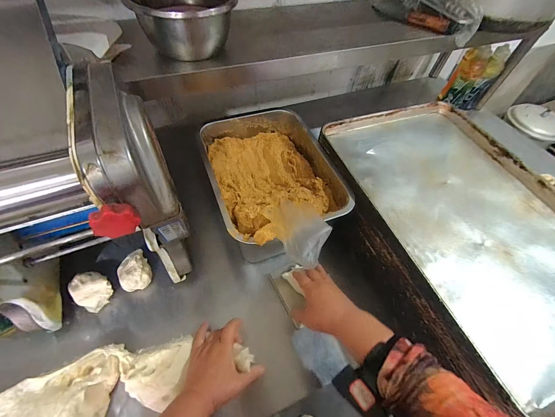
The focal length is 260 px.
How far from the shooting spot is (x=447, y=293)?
0.42 meters

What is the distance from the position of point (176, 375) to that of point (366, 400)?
11.39 inches

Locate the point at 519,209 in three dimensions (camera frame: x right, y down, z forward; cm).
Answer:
(49.8, 0.3, 53.0)

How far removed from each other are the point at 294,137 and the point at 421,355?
0.53 metres

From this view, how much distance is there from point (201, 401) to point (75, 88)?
17.24 inches

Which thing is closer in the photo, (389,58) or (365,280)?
(365,280)

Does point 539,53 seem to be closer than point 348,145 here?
No

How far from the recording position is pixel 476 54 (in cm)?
82.8

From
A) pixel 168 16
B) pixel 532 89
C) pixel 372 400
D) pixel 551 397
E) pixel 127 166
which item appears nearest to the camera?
pixel 127 166

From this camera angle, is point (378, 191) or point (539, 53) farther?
point (539, 53)

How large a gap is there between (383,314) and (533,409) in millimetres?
237

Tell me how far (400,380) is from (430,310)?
0.17 m

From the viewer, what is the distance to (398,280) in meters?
0.47

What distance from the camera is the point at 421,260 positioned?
453mm

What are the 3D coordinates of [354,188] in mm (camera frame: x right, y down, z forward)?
(156, -41, 521)

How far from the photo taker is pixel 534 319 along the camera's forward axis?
40.9cm

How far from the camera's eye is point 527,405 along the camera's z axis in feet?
1.12

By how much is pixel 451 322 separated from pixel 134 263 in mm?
560

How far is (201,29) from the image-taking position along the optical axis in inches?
18.94

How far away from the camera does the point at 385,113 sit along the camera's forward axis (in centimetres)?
65.3

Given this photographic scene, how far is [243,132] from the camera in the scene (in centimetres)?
67.3

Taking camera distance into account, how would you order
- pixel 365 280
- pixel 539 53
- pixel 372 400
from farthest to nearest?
pixel 539 53 → pixel 365 280 → pixel 372 400

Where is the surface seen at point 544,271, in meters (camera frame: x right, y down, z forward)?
(0.483, 0.115, 0.465)
